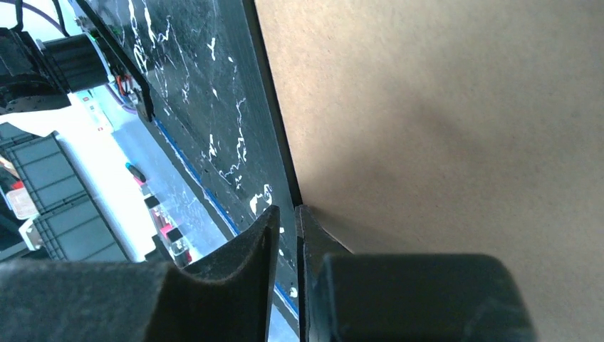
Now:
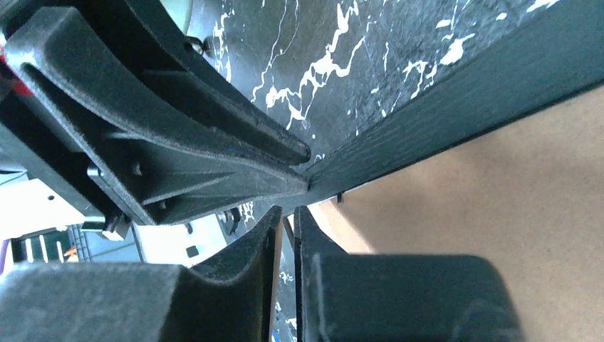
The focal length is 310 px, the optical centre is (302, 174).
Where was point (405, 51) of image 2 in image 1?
out of view
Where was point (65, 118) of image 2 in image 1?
out of view
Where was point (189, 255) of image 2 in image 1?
[150, 207]
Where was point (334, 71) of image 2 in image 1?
out of view
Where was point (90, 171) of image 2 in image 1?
out of view
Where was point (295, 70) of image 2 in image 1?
out of view
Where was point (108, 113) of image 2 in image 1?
out of view
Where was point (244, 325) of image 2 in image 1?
on the gripper
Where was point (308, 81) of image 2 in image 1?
out of view
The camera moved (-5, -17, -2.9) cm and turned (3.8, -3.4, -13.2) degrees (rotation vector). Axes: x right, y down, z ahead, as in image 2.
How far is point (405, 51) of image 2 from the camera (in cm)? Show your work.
Same point in image 1: out of view, so can't triangulate
Estimated depth: about 12.2 cm
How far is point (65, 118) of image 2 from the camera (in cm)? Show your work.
Same point in image 1: out of view, so can't triangulate
Estimated depth: about 9.5 cm
